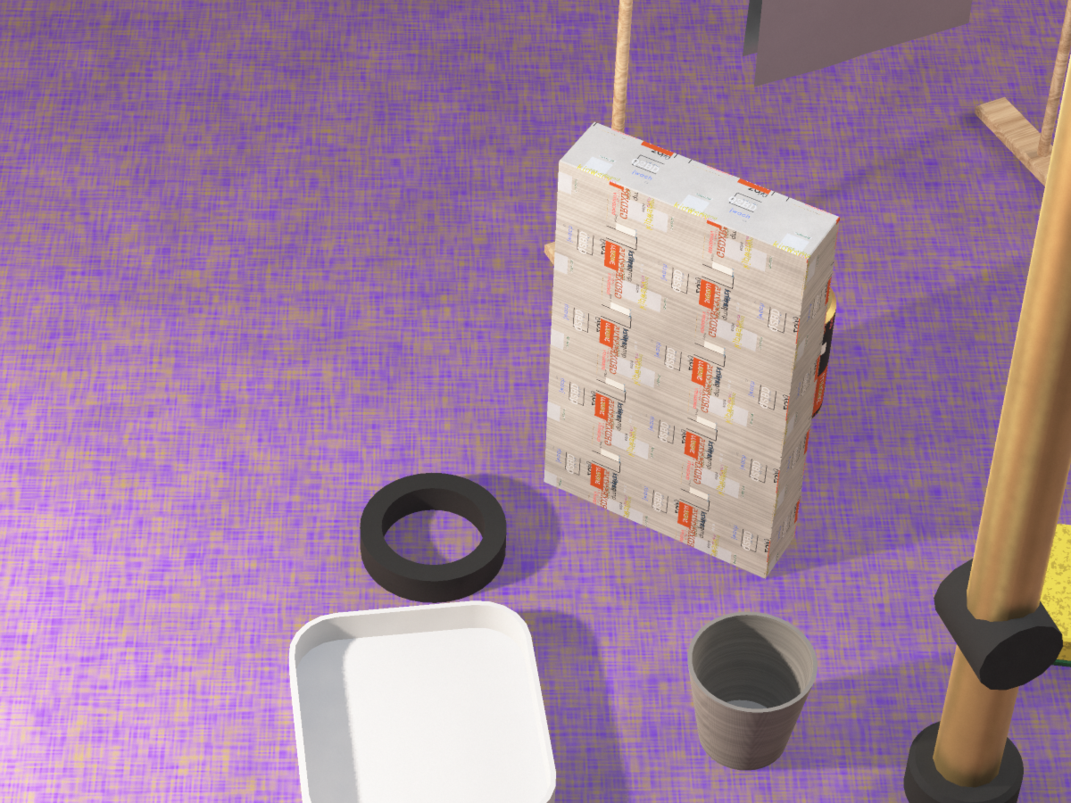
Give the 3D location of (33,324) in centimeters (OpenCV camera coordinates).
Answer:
(-39.9, -6.1, 224.1)

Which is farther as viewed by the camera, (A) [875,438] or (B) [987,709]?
(A) [875,438]

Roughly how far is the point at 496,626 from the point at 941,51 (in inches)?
31.23

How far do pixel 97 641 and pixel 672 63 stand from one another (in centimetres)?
80.4

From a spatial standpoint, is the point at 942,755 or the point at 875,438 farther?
the point at 875,438

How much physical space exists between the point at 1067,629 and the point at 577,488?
1.239 ft

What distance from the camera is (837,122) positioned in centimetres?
244.9

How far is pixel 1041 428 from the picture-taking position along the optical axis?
1.66m

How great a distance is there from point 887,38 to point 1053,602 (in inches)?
18.60

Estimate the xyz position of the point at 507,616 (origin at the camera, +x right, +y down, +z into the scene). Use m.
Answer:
(-0.020, 0.154, 2.010)

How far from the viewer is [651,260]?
6.312 feet

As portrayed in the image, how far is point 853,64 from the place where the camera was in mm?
2506

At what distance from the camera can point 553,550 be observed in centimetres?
208.7

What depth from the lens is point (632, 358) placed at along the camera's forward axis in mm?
1997

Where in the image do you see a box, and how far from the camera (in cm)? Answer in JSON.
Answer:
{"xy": [684, 345], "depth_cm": 196.0}

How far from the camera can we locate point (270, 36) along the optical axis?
251.0cm

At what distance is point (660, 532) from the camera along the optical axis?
2102 mm
